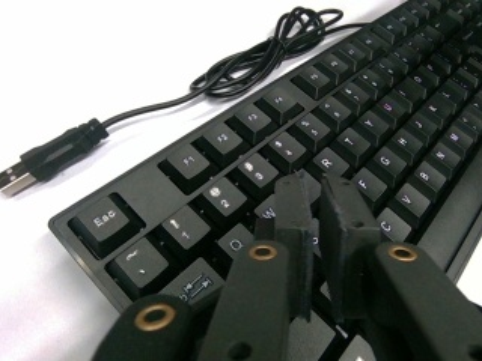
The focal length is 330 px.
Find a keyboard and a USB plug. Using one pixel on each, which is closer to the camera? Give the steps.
Keyboard: pixel (405, 113), depth: about 18.2 cm
USB plug: pixel (53, 155), depth: about 13.9 cm
Compare the depths: 13.9 < 18.2
Closer: USB plug
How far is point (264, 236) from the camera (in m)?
0.086
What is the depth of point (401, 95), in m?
0.187
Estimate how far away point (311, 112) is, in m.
0.169
